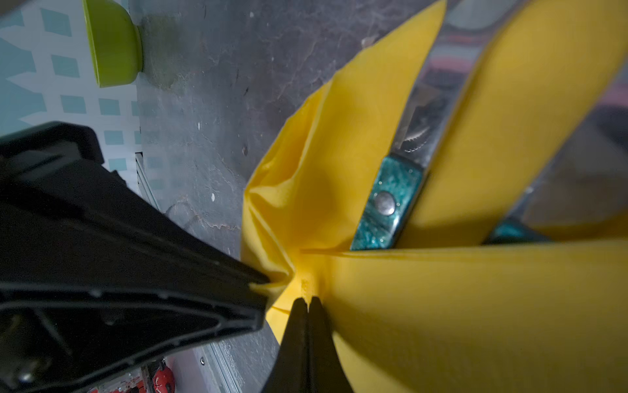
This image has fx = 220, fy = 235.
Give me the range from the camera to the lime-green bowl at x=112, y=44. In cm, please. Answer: Its depth is about 27.9 cm.
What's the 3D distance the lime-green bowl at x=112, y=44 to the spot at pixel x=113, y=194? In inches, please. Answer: I'd say 12.9 in.
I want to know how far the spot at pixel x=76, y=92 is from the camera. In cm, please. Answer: The depth is 40.0 cm.
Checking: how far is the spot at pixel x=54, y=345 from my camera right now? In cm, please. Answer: Roughly 6.8 cm.
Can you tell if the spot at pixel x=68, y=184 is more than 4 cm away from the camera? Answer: Yes.
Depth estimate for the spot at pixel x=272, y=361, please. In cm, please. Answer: That's 15.5 cm.
